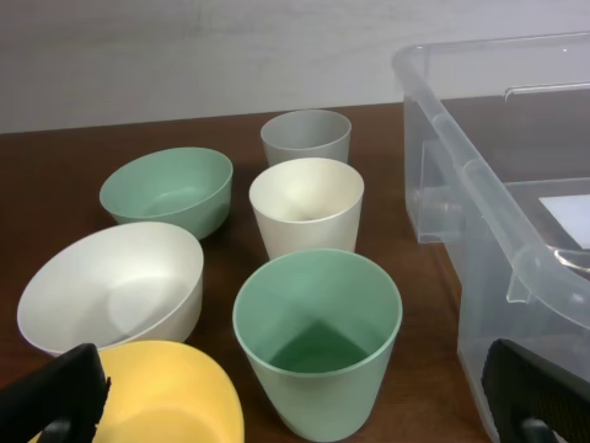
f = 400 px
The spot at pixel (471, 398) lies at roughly 22.5cm from the camera.
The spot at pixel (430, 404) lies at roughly 22.5cm from the camera.
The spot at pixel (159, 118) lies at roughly 61.0cm from the camera.
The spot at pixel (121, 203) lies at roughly 37.4cm from the camera.
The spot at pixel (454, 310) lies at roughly 27.4cm from the camera.
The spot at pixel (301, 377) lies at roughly 16.1cm from the camera.
